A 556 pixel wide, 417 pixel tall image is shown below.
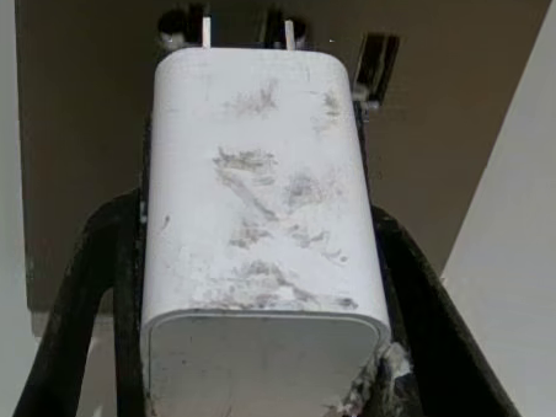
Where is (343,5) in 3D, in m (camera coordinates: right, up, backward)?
(0.010, 0.033, -0.135)

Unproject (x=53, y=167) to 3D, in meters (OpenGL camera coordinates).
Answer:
(-0.042, 0.007, -0.144)

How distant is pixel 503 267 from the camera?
189mm

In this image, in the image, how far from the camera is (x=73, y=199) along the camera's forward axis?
149 mm

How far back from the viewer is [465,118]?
0.152 metres

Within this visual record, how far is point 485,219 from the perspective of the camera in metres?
0.179

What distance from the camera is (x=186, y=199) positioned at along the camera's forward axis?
0.297 feet

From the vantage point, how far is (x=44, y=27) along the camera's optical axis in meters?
0.128

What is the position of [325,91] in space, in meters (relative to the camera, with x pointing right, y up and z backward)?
(0.006, 0.015, -0.104)

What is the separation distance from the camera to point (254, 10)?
0.133 meters

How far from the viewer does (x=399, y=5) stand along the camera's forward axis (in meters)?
0.136

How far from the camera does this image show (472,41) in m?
0.142
